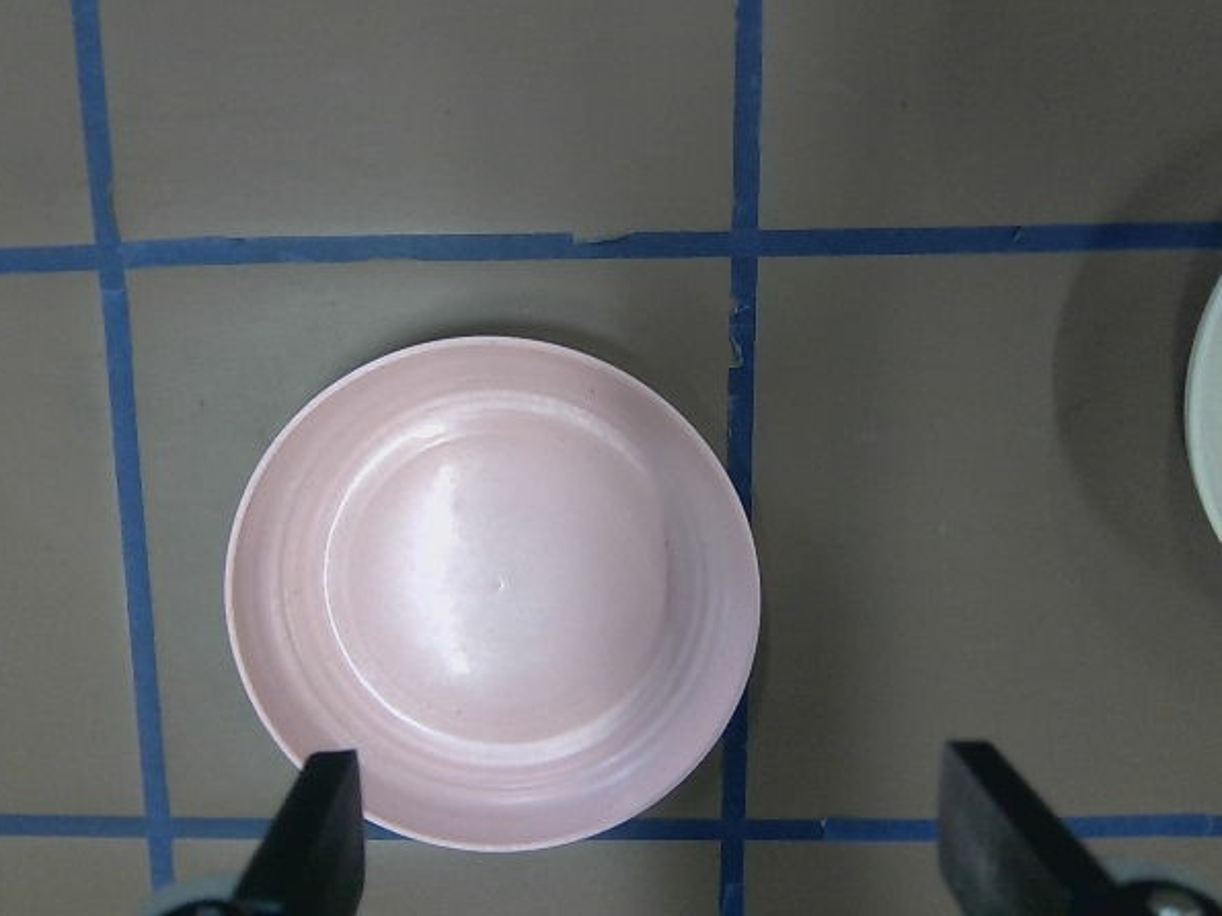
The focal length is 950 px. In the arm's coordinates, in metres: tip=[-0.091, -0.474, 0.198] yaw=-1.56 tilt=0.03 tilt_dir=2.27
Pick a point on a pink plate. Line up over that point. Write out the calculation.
Pink plate: at (493, 586)
Spot straight below the gripper: (616, 500)
Offset right in the picture ≈ -0.050 m
Offset up in the picture ≈ -0.034 m
Picture right, in the arm's axes = (cos(yaw), sin(yaw)) = (cos(-1.56), sin(-1.56)) = (0.011, -1.000)
Picture up, in the arm's axes = (-sin(yaw), cos(yaw)) = (1.000, 0.011)
Move = offset right × picture right + offset up × picture up = -0.050 × (0.011, -1.000) + (-0.034) × (1.000, 0.011) = (-0.035, 0.050) m
Goal = tip + move = (-0.091, -0.474) + (-0.035, 0.050) = (-0.126, -0.424) m
Length of the move = √((-0.035)² + 0.050²) = 0.061 m
Lined up already (within 0.02 m)? 0.061 ≥ 0.02, so no
